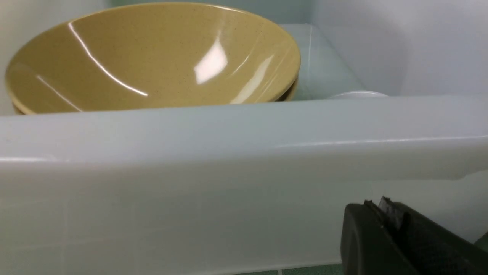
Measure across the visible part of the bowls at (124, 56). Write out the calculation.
Real span ≈ 21.9 cm
Endpoints: (9, 63), (297, 48)
Apparent span = √((297 − 9)² + (63 − 48)²) = 288 px
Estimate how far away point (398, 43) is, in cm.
36.6
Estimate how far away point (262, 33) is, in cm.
33.6
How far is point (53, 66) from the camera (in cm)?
28.8
